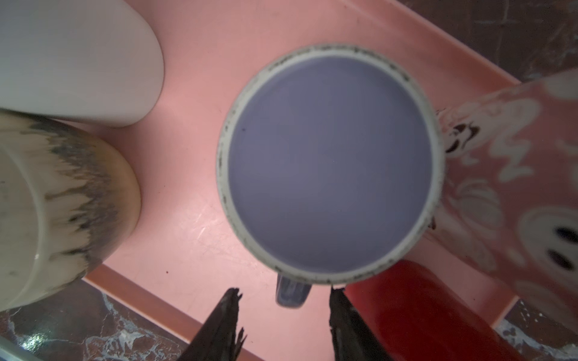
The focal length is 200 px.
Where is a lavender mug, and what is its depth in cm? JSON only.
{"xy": [330, 153], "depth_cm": 6.7}
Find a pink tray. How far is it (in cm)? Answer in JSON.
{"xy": [173, 268], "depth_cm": 16.8}
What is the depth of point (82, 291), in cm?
17.9
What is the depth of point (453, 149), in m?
0.087
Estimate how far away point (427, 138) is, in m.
0.064
